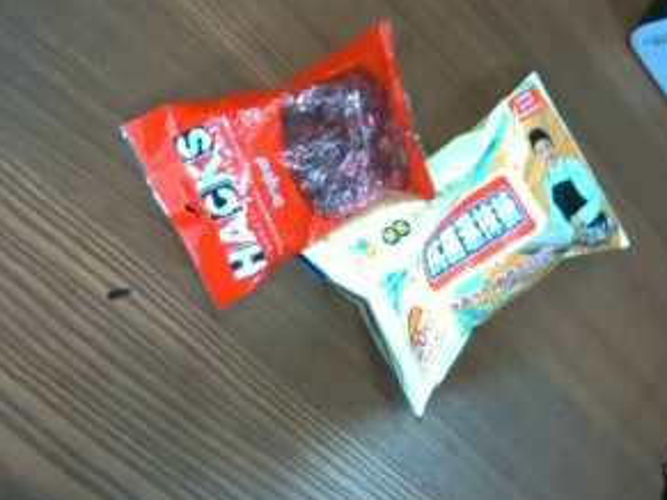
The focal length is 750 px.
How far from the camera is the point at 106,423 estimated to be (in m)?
0.41

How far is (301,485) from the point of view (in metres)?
0.48

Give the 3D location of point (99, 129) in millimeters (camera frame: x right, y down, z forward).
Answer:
(-125, -64, 390)

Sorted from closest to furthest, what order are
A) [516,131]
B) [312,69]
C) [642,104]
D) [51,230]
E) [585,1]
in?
[51,230], [312,69], [516,131], [585,1], [642,104]

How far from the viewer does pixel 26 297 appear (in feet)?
1.26

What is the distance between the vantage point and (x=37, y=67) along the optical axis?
37.0 cm

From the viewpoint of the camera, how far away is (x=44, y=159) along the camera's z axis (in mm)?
378

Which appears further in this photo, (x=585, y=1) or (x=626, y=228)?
(x=626, y=228)

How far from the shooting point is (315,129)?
16.20 inches

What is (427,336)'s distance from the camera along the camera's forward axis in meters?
0.48

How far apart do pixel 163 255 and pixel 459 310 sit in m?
0.20

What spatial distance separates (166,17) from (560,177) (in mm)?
273

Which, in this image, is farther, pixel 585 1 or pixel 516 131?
pixel 585 1

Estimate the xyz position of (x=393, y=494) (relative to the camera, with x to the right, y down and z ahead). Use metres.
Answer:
(0.040, 0.166, 0.520)

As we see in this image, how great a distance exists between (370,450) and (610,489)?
0.24 metres

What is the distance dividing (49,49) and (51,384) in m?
0.18

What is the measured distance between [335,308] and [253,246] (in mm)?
88

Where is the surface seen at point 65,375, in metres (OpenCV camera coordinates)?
(-0.146, 0.068, 0.400)

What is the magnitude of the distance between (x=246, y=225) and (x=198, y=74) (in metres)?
0.09

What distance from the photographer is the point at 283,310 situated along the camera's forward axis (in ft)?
1.51

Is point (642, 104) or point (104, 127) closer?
point (104, 127)

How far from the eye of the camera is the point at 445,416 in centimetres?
53.3

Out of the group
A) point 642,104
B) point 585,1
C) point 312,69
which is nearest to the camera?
point 312,69
